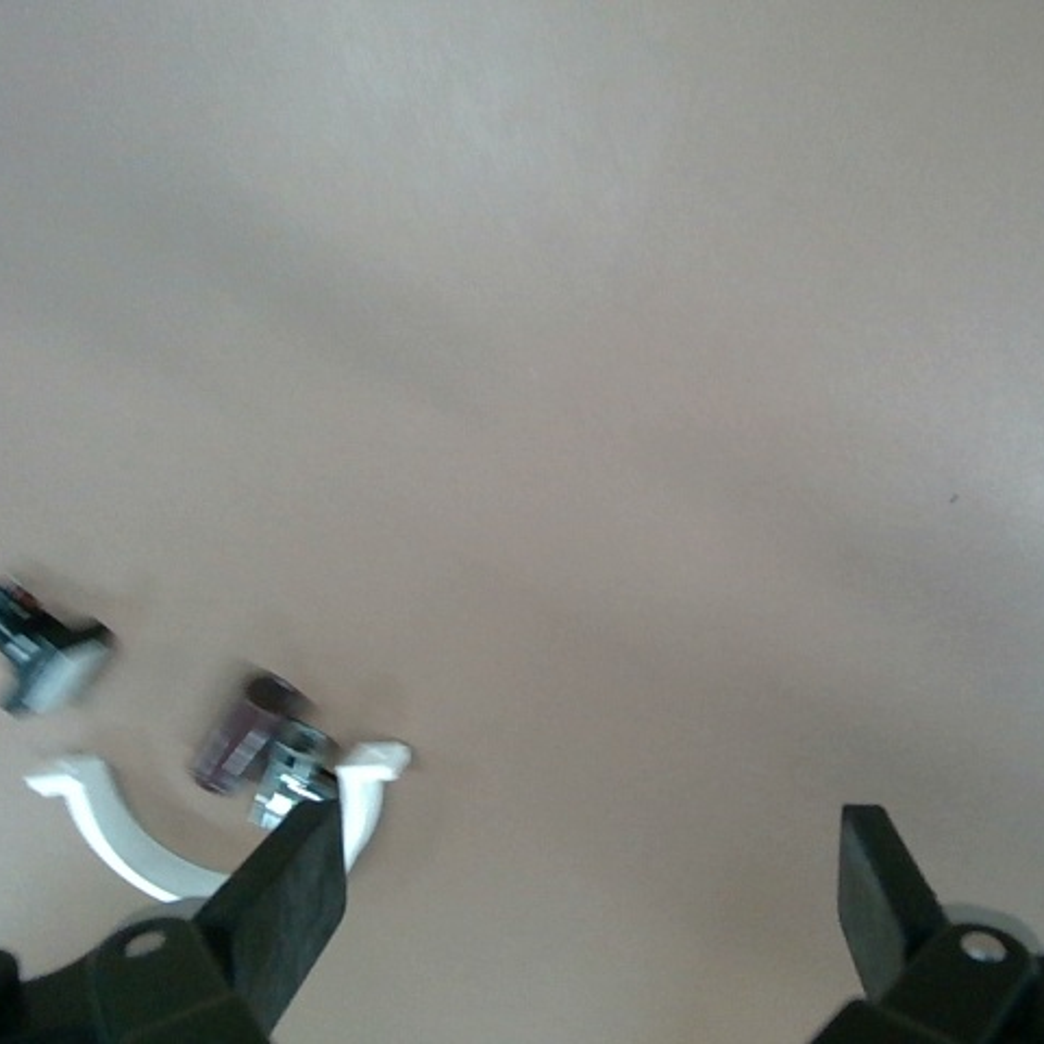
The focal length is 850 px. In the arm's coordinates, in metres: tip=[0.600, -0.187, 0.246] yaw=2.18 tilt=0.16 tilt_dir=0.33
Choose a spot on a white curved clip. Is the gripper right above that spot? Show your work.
White curved clip: at (79, 777)
Where the gripper would land: (645, 535)
Gap right in the image ~ -0.303 m
Gap up in the image ~ -0.128 m
Image right, in the arm's axes = (cos(yaw), sin(yaw)) = (cos(2.18), sin(2.18)) = (-0.572, 0.820)
Image up, in the arm's axes = (-sin(yaw), cos(yaw)) = (-0.820, -0.572)
Move = gap right * image right + gap up * image up = -0.303 * (-0.572, 0.820) + (-0.128) * (-0.820, -0.572) = (0.278, -0.175) m
New position = tip + move = (0.600, -0.187) + (0.278, -0.175) = (0.878, -0.362) m
Distance to move = sqrt(0.278**2 + (-0.175)**2) = 0.328 m
Lined up (within 0.02 m)? 0.328 >= 0.02, so no
